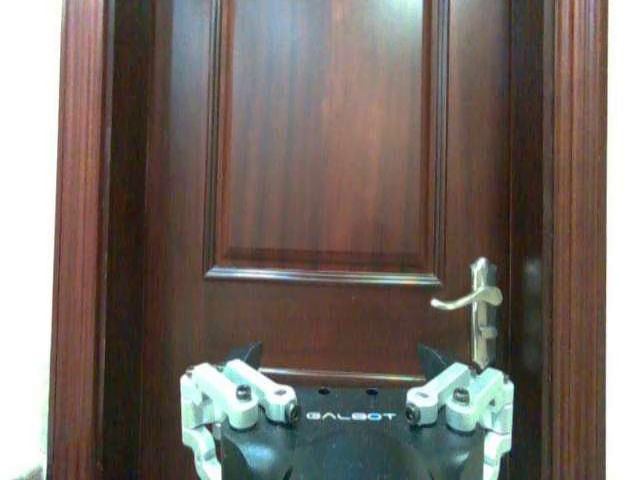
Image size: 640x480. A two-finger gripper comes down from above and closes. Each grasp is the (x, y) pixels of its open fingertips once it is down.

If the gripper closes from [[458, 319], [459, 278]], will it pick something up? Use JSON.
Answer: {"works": true}

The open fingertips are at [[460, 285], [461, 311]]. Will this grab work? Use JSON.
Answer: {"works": true}

